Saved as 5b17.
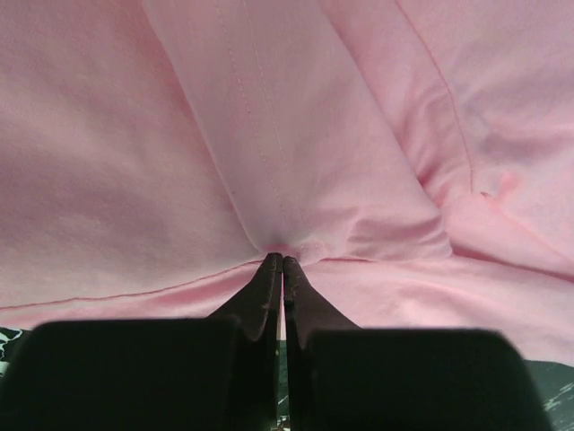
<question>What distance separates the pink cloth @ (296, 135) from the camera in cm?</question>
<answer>12.4cm</answer>
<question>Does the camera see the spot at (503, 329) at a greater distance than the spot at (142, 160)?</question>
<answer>yes</answer>
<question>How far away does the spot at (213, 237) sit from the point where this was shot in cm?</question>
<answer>14.1cm</answer>
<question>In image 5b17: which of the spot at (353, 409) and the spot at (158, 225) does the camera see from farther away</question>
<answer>the spot at (158, 225)</answer>
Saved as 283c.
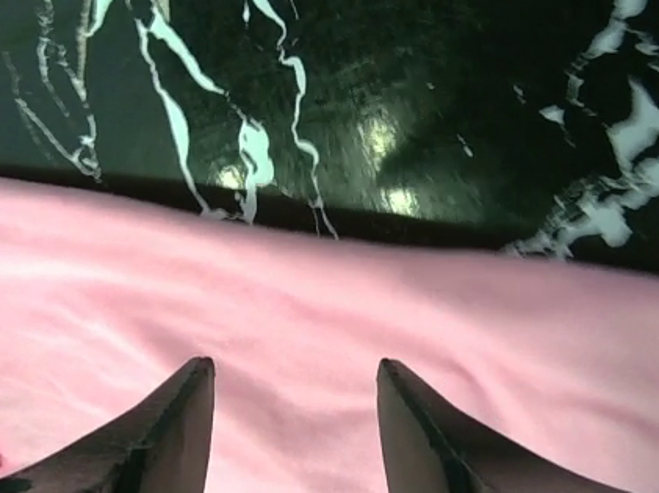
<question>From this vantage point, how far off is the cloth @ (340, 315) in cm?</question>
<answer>20.0cm</answer>
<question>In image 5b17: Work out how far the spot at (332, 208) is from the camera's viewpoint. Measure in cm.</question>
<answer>14.3cm</answer>
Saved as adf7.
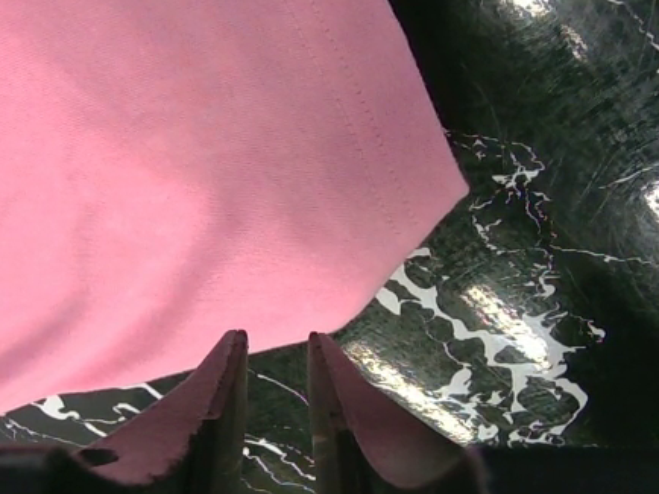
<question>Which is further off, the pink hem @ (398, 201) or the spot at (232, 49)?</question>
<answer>the pink hem @ (398, 201)</answer>
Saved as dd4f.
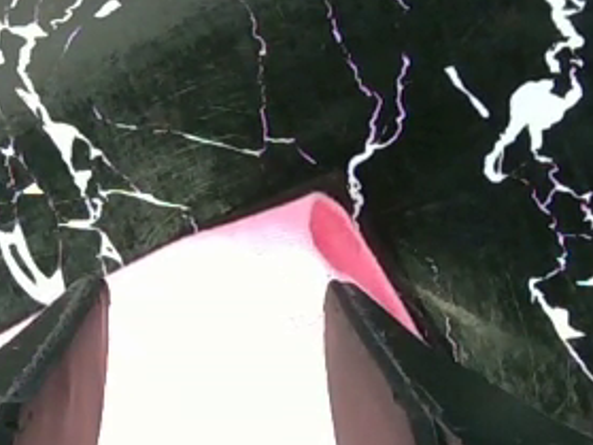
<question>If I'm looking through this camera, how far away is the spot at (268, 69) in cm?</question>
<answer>16.3cm</answer>
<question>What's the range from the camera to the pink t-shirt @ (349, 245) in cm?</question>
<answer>16.8cm</answer>
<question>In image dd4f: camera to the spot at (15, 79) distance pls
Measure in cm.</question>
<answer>17.9cm</answer>
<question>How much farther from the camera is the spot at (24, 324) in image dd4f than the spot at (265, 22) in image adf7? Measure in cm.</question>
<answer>5.6cm</answer>
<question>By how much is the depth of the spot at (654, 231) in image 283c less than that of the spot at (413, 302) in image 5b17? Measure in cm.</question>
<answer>5.4cm</answer>
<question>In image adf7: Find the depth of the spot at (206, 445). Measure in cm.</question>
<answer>8.9cm</answer>
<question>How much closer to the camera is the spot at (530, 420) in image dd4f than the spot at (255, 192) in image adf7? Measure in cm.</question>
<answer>8.6cm</answer>
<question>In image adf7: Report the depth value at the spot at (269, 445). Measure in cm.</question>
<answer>27.6cm</answer>
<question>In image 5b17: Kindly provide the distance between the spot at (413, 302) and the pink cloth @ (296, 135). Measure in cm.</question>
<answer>13.4cm</answer>
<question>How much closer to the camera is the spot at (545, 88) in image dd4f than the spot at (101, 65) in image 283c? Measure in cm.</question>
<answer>4.6cm</answer>
